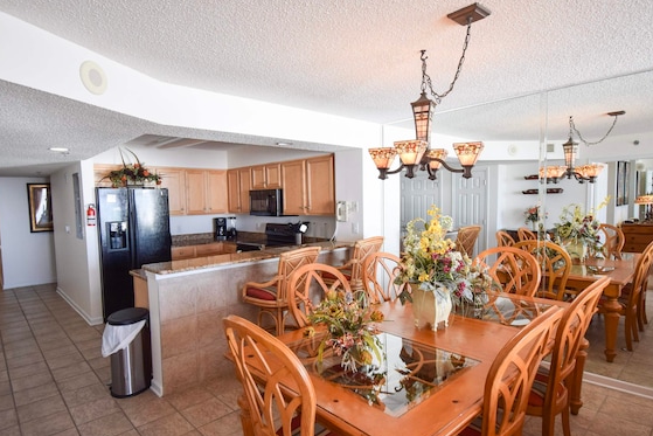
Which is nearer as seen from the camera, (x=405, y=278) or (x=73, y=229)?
(x=405, y=278)

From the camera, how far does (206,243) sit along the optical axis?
5783mm

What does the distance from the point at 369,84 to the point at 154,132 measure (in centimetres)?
168

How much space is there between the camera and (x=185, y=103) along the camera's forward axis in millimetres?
2725

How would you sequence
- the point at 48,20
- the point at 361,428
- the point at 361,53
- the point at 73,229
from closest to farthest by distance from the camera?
the point at 361,428, the point at 48,20, the point at 361,53, the point at 73,229

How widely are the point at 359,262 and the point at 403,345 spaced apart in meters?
1.71

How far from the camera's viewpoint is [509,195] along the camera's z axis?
144 inches

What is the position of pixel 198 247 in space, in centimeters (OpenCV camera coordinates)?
(-192, 44, 550)

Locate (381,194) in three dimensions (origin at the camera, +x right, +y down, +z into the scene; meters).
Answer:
(0.63, -0.27, 4.40)

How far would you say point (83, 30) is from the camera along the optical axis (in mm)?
1763

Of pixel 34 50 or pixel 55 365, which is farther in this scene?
pixel 55 365

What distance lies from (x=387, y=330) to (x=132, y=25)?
2008mm

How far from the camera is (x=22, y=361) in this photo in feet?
11.3

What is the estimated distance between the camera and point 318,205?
185 inches

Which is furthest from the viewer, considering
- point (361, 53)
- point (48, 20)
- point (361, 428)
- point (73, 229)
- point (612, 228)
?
point (73, 229)

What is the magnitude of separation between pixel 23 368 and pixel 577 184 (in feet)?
17.0

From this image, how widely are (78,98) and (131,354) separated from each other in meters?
1.88

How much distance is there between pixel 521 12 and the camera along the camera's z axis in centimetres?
178

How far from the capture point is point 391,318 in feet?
7.55

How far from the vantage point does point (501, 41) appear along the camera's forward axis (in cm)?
212

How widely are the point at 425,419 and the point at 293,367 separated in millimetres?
490

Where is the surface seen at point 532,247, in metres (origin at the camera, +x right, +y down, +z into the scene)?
(1.83, 0.26, 3.43)

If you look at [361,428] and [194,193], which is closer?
[361,428]
